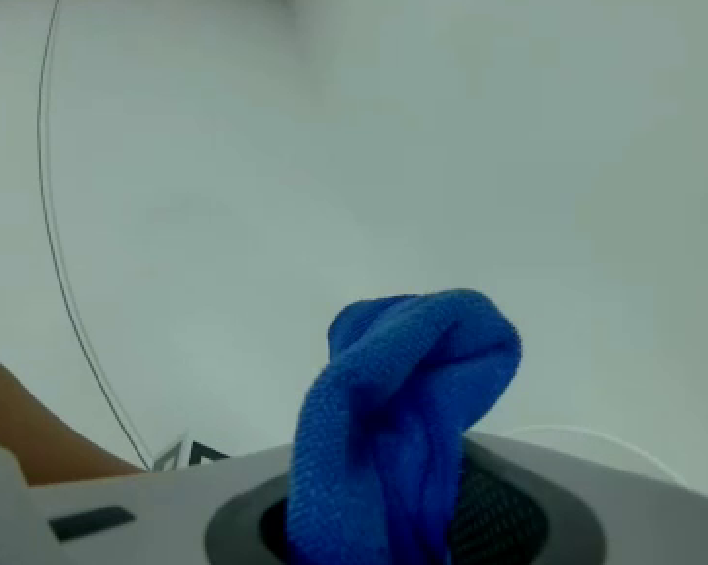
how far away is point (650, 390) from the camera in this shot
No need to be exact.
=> Depth: 0.30 metres.
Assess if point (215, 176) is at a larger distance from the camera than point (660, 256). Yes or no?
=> yes
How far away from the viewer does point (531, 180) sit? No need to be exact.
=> 0.43 metres.
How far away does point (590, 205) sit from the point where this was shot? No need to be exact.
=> It's 0.35 metres away.
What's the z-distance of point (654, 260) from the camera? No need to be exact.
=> The camera is 0.28 metres from point (654, 260).
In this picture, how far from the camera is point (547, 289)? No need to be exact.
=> Around 0.45 metres.
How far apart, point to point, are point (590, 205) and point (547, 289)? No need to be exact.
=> About 0.16 metres.
